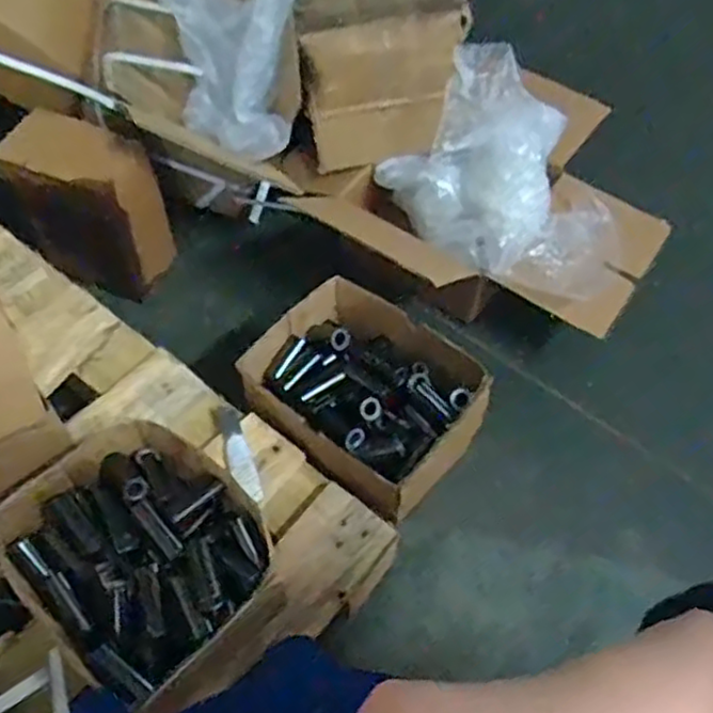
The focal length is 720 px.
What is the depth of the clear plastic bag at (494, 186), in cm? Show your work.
Edge pixels: (451, 76), (612, 277)
True size: about 30.1 cm
Size in the image = sqrt((612 - 451)^2 + (277 - 76)^2) = 258 px
Distance from the camera = focal length * true size / size in the image = 720 * 30.1 / 258 = 84.0 cm
